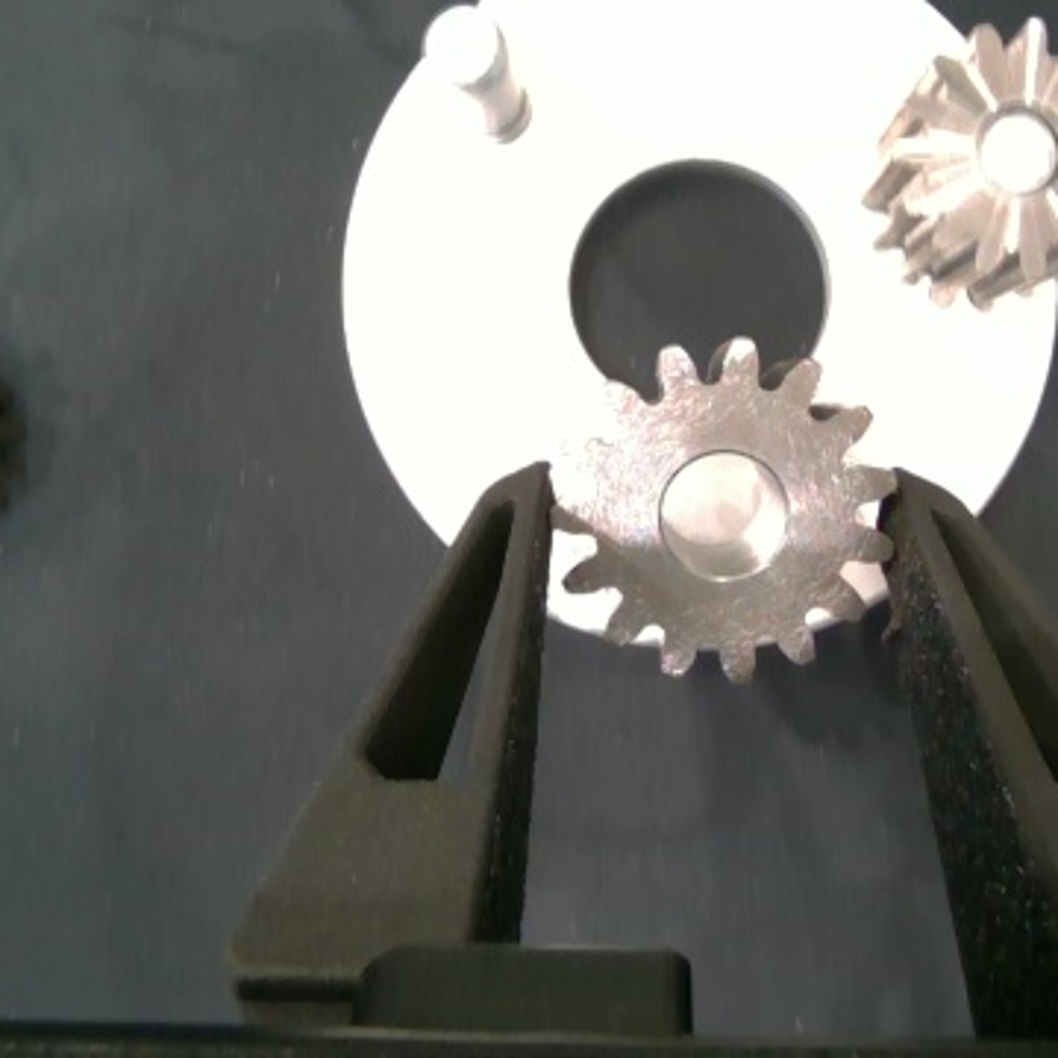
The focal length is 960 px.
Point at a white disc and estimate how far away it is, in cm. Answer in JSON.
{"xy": [762, 86], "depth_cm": 18.1}
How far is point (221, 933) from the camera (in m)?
0.197
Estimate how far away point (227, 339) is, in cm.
19.1
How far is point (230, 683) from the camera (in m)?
0.195
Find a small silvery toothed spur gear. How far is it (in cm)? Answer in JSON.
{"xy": [747, 459], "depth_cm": 11.4}
